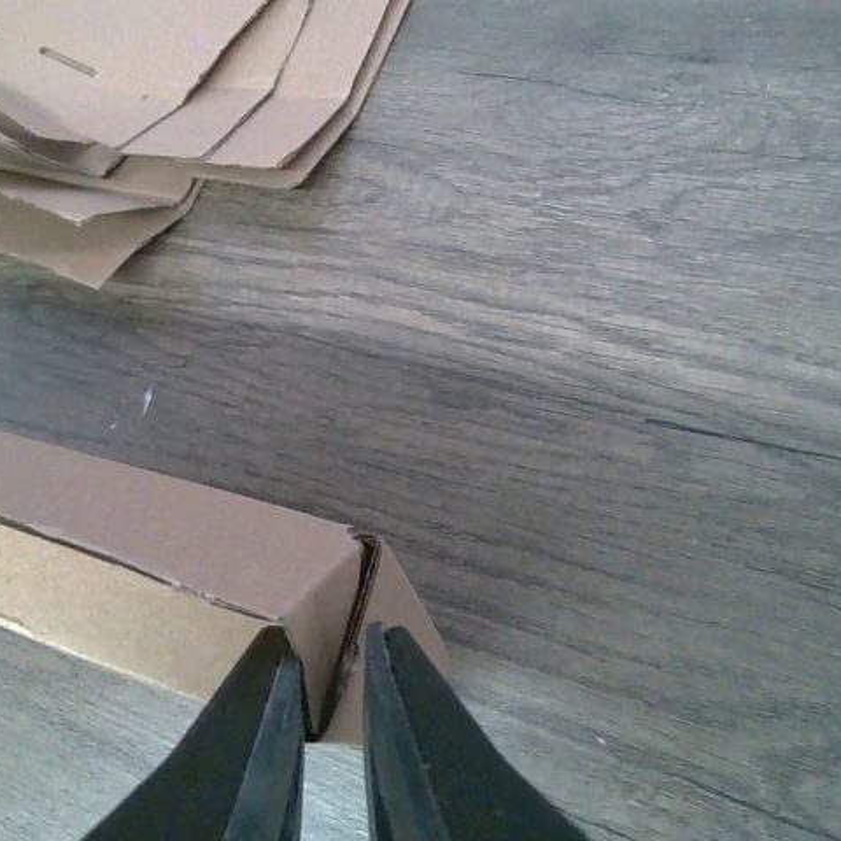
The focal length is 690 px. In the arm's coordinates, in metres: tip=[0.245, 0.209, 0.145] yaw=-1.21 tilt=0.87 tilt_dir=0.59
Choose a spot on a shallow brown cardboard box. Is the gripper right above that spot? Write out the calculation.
Shallow brown cardboard box: pixel (137, 570)
Going straight down, the gripper lands at: (333, 667)
Gap right in the picture ≈ -0.024 m
Gap up in the picture ≈ 0.012 m
Picture right, in the arm's axes = (cos(yaw), sin(yaw)) = (cos(-1.21), sin(-1.21)) = (0.353, -0.936)
Picture up, in the arm's axes = (-sin(yaw), cos(yaw)) = (0.936, 0.353)
Move = gap right × picture right + gap up × picture up = -0.024 × (0.353, -0.936) + 0.012 × (0.936, 0.353) = (0.003, 0.027) m
Target = tip + move = (0.245, 0.209) + (0.003, 0.027) = (0.248, 0.236) m
Distance to move = √(0.003² + 0.027²) = 0.027 m
Lined up (within 0.02 m)? 0.027 ≥ 0.02, so no
